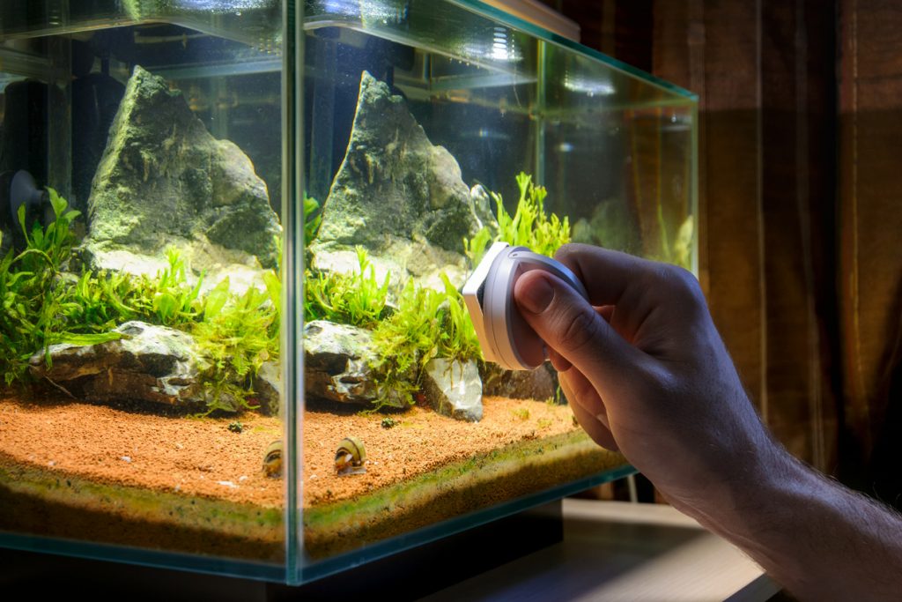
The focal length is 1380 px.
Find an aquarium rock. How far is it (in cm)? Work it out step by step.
Position in the image: (395, 197)
Edges: (368, 73), (424, 283)
Size in pixels = √((424 − 368)² + (283 − 73)²) = 217 px
Real size ≈ 16.0 cm
Depth = focal length × real size ÷ size in pixels = 1380 × 16.0 ÷ 217 = 101.8 cm
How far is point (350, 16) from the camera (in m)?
0.957
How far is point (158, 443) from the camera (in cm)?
95.1
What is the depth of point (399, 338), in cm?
101.0
